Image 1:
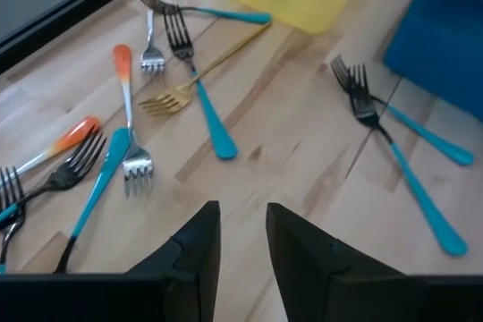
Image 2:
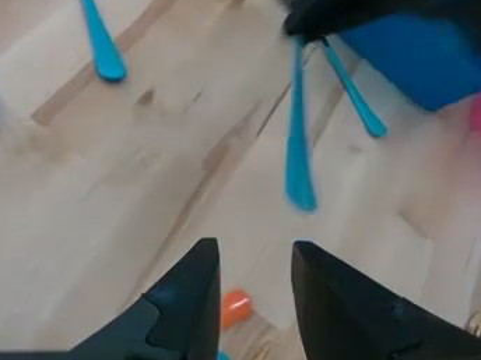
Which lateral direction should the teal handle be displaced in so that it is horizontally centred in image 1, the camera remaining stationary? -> Left.
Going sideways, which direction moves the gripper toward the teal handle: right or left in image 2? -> Left.
